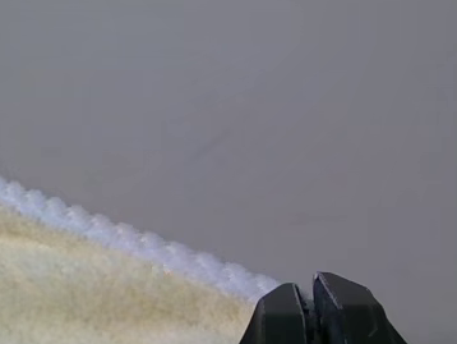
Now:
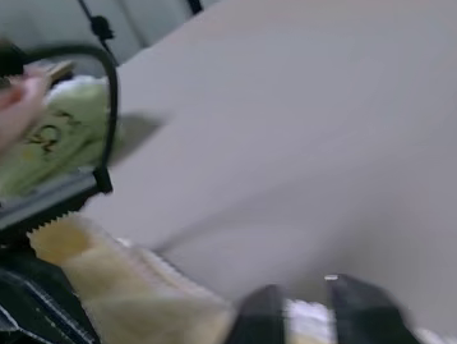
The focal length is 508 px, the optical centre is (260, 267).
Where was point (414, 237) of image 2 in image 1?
[108, 142]
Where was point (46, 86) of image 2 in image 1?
out of view
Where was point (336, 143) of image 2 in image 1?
[76, 37]
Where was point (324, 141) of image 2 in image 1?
[66, 32]
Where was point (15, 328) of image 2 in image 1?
out of view
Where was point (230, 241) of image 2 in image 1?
out of view
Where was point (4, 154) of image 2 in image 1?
out of view
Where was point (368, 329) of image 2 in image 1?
on the gripper
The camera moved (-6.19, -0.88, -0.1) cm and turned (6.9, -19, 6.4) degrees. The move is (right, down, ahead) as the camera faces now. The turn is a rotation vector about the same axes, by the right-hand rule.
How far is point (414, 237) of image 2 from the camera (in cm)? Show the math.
Same point in image 1: (108, 142)
Lens distortion: small
With the camera's turn undone = (108, 142) rotated by (-6.9, 19, -6.4) degrees = (273, 217)
Parallax in x = 273 − 414 = -141 px
Pixels from centre = 273 − 260 = 13 px
Depth = (focal length × move right − pixels from centre × move ahead) / parallax = (508 × (-6.19) − 13 × (-0.1)) / (-141) = (-3144.52 − (-1.3)) / (-141) = -3143.22 / (-141) = 22.3 cm
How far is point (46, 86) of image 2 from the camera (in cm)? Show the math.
Same point in image 1: out of view, so can't triangulate
Depth by eye ≈ 42.2 cm
